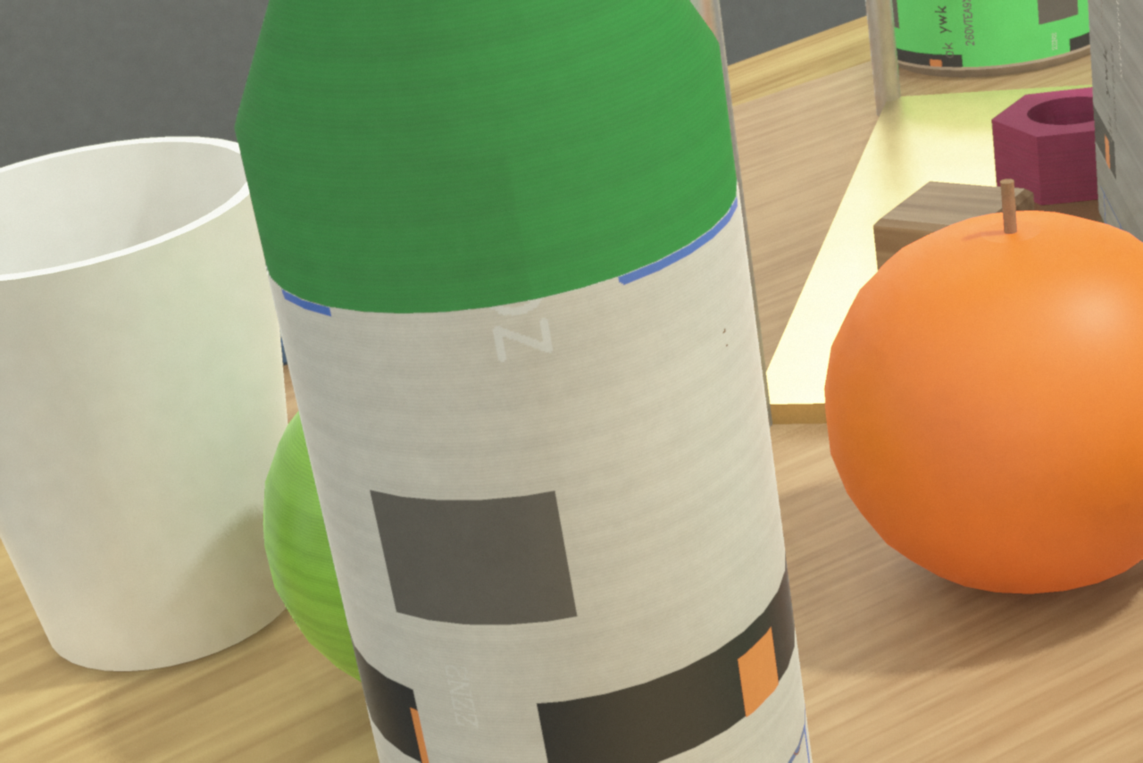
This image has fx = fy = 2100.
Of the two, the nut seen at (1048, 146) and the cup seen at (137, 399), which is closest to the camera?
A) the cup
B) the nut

A

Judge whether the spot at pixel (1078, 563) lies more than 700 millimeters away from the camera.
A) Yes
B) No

B

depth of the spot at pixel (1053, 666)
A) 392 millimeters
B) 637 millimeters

A

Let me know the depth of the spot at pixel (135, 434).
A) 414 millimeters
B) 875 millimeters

A

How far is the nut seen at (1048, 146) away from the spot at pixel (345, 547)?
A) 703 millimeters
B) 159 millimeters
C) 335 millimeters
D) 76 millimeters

C

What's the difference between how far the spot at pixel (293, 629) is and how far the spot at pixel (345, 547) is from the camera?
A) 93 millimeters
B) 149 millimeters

B

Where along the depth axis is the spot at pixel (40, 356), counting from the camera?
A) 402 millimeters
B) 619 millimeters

A

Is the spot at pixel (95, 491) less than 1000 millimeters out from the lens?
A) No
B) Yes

B

